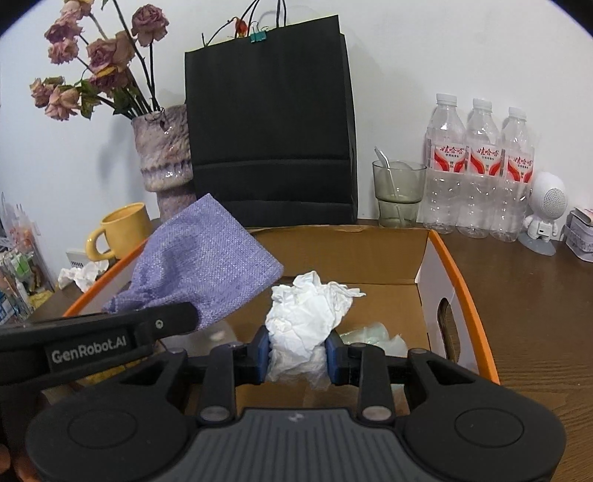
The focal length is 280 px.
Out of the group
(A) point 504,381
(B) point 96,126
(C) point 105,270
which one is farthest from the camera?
(B) point 96,126

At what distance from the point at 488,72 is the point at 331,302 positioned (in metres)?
0.461

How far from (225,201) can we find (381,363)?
39.1 centimetres

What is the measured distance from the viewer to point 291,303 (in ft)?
0.451

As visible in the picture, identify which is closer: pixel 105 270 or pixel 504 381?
pixel 504 381

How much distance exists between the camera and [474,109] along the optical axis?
0.307m

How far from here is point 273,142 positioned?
0.353m

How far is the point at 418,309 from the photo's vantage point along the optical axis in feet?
0.864

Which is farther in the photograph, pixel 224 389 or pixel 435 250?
pixel 435 250

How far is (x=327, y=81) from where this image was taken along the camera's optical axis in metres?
0.284

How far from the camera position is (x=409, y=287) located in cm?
29.2

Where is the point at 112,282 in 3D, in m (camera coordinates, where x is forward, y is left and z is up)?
(0.244, 0.195, -0.016)

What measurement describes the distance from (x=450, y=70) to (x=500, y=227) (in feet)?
0.897

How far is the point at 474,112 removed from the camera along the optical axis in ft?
1.015

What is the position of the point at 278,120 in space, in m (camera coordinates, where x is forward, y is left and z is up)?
(0.334, 0.025, 0.198)

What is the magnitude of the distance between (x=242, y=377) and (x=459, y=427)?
74mm

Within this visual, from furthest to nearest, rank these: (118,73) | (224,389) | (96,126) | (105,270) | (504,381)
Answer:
1. (96,126)
2. (105,270)
3. (118,73)
4. (504,381)
5. (224,389)

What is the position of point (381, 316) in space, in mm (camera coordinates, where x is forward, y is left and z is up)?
(263, -84, -49)

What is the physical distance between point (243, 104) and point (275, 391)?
0.360m

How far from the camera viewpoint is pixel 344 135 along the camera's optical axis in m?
0.314

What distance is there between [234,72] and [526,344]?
493 millimetres

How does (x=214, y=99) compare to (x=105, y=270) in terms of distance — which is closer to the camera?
(x=214, y=99)

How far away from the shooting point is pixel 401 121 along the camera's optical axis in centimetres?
37.9
